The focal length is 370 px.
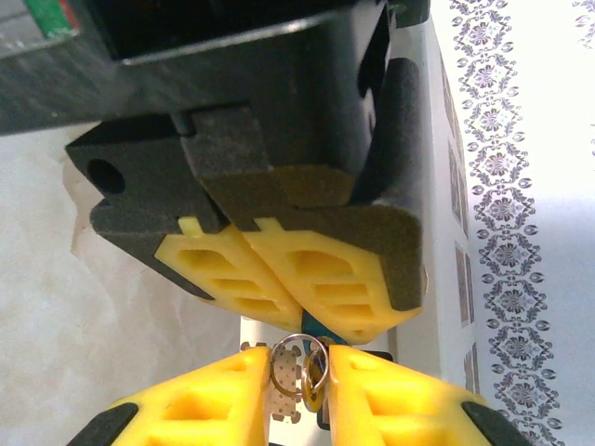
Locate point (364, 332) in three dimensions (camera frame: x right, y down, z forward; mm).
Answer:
(16, 26, 89)

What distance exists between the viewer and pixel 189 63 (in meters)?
0.033

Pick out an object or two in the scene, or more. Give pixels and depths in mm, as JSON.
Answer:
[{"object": "key", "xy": [312, 381], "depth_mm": 94}]

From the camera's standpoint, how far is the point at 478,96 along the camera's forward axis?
492 millimetres

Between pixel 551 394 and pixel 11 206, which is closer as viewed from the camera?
pixel 11 206

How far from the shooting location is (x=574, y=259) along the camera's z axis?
0.431 m

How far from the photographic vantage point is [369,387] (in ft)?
0.231

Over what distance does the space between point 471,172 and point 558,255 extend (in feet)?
0.479

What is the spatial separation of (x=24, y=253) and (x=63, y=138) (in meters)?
0.046

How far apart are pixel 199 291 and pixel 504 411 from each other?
0.540 metres

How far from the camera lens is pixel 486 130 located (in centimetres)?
48.6

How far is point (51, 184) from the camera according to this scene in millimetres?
135

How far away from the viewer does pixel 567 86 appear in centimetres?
43.4

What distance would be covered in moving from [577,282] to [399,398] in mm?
476

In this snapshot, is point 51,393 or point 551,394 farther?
point 551,394

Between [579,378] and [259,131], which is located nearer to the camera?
[259,131]

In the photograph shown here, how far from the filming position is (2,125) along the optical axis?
0.045m

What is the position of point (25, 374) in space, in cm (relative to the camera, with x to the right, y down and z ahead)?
(-9.2, 5.0, 12.3)
